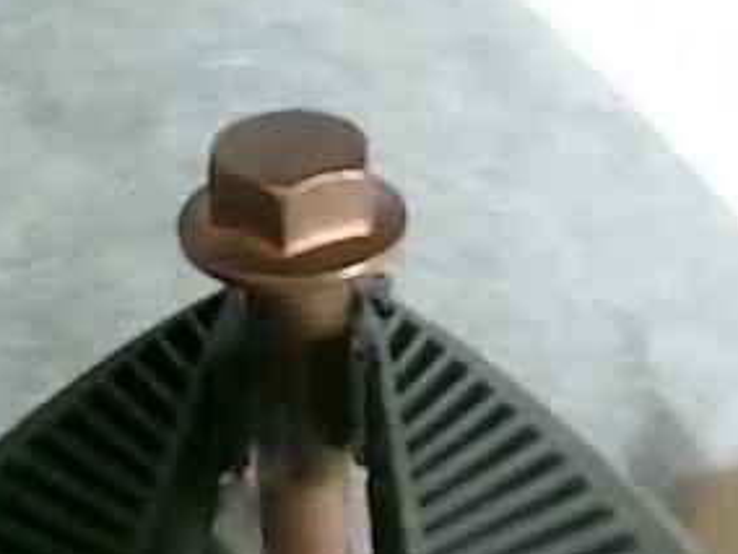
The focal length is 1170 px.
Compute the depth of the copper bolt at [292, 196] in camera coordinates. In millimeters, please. 113 millimeters
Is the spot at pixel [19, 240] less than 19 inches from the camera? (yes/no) yes
